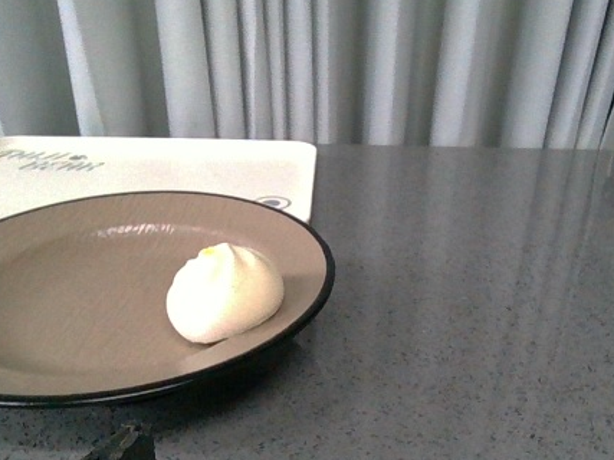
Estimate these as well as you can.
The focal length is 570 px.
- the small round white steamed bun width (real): 2.2 inches
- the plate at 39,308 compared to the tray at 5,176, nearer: the plate
